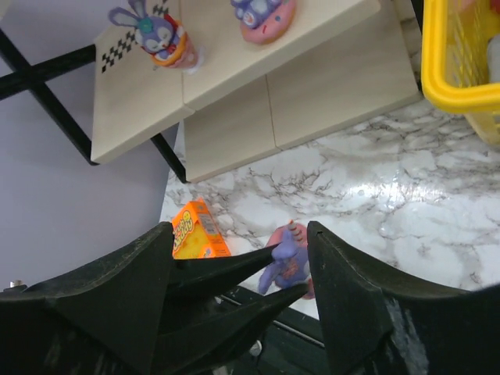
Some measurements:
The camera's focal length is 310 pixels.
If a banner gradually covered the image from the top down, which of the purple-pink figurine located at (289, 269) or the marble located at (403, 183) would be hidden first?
The marble.
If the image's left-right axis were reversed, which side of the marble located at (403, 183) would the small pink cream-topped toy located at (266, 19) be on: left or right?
Right.
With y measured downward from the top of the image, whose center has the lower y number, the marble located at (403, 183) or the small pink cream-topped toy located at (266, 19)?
The small pink cream-topped toy.
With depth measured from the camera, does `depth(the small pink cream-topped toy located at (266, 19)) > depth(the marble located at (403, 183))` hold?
No.
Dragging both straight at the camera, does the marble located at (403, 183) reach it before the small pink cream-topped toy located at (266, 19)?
No.
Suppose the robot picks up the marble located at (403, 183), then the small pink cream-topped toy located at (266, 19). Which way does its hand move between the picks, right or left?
Left.
